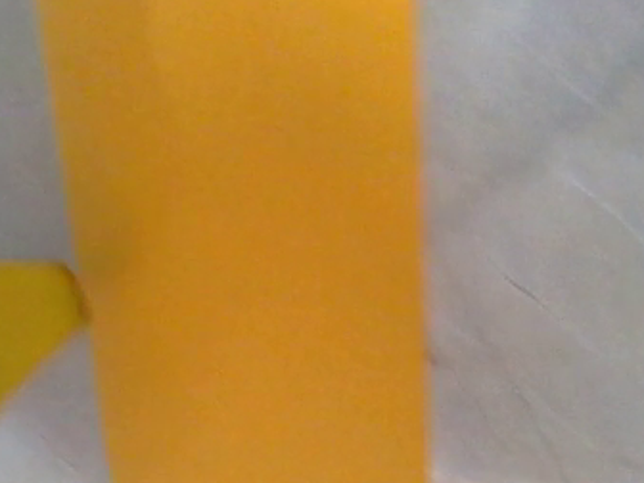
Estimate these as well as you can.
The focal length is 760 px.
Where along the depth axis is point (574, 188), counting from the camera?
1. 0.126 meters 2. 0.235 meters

1.

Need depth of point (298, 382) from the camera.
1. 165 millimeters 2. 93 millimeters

1.

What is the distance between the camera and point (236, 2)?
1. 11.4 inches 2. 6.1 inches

2.

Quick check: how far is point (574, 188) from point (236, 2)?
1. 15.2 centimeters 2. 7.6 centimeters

2.

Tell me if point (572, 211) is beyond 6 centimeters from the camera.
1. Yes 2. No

1.

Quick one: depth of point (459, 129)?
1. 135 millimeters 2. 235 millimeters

1.

